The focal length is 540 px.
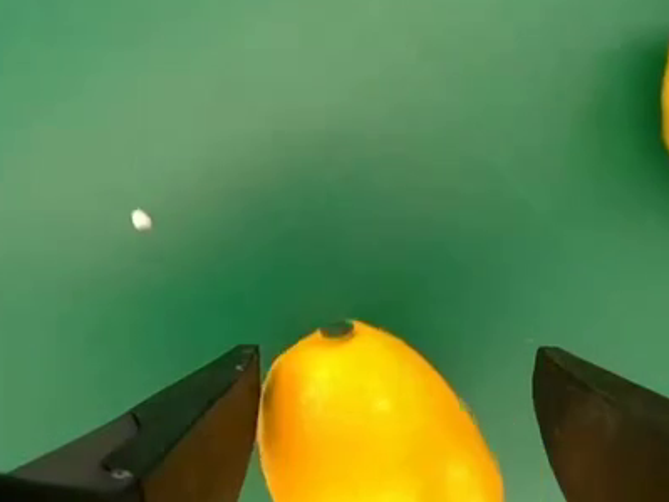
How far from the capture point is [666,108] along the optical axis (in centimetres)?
13.4

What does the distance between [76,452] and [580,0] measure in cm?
15.2

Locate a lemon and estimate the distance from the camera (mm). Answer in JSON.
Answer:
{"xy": [374, 447], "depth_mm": 100}

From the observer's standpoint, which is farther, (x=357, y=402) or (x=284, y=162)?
(x=284, y=162)

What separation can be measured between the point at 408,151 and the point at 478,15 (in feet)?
0.126

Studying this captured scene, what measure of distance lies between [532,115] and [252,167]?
75mm

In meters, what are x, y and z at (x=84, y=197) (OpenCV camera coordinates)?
(-0.062, -0.013, 0.135)

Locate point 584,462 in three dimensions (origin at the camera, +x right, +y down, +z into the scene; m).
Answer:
(0.037, 0.031, 0.079)

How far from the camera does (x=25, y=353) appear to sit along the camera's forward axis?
13.8cm

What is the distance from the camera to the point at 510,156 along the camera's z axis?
0.477 feet

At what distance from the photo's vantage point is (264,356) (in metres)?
0.144

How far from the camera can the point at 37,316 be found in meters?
0.137

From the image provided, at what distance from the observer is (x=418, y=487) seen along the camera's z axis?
9.8 centimetres

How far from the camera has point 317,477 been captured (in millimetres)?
101

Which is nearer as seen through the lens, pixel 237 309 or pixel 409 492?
pixel 409 492

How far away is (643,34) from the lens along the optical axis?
0.146 m

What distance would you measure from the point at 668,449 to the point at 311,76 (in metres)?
0.110
